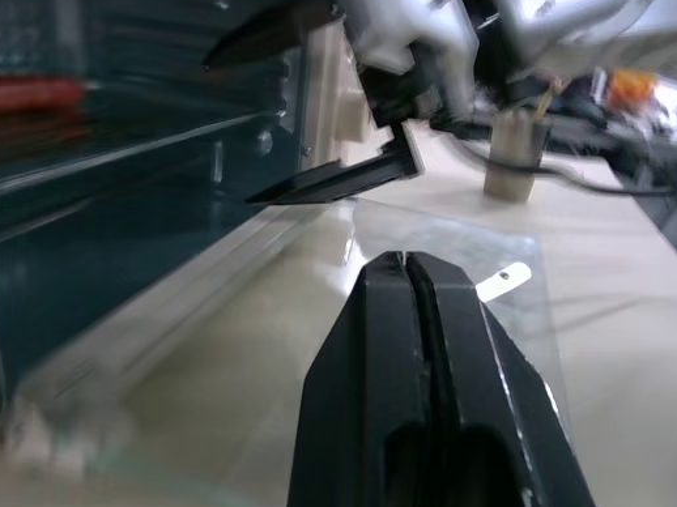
I want to know how far the spot at pixel (246, 106) is from the camera. Answer in cm.
Answer: 36.8 centimetres.
closest to cam between the spot at pixel (302, 126) and the spot at pixel (520, 45)?
Answer: The spot at pixel (520, 45).
does the spot at pixel (284, 163) sit closer to the lens than the spot at pixel (362, 41) does
Answer: No.
How far apart are the spot at pixel (246, 106) and the spot at pixel (520, 45) in real space, point to point in cm?
Answer: 21.0 centimetres.
